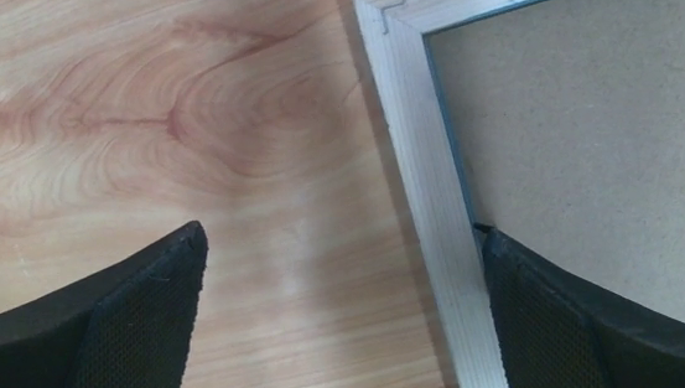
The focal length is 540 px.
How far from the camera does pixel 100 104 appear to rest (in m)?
0.168

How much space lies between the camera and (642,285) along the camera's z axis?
15.3 centimetres

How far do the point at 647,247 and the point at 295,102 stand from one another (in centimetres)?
11.0

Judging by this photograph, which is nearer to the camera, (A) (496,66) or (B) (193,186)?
(A) (496,66)

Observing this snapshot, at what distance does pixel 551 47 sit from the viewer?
146 mm

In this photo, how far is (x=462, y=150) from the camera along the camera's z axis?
0.511 ft

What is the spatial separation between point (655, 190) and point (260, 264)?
119mm

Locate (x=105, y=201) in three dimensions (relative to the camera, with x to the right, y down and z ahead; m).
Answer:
(-0.078, 0.002, 0.175)

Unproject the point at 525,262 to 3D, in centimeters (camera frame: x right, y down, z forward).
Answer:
(4.1, 1.5, 12.0)

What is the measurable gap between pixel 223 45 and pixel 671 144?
0.131 meters

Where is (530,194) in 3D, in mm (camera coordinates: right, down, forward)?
(55, 0, 156)

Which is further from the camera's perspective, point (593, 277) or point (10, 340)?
point (593, 277)

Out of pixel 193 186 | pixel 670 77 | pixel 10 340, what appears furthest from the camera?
pixel 193 186

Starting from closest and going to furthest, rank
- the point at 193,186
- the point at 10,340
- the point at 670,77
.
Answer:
the point at 10,340 → the point at 670,77 → the point at 193,186

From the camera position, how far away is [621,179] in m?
0.149

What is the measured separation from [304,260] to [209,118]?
0.175 ft

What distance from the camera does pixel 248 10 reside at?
6.16 inches

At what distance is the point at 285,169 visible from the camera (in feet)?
0.543

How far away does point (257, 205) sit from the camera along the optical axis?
6.65 inches

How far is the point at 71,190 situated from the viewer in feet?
0.577

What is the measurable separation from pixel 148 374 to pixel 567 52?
13.2 cm

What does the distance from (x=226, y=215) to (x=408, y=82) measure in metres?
0.071

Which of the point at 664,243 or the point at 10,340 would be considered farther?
the point at 664,243
